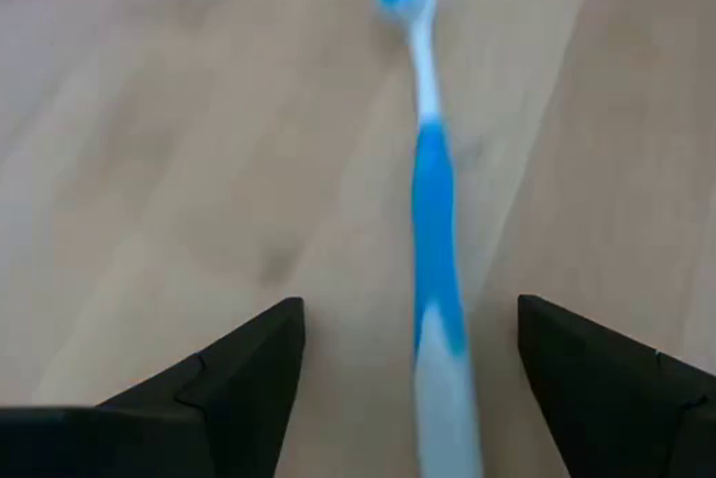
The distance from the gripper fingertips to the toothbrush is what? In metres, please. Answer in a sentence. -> It's 0.031 m.
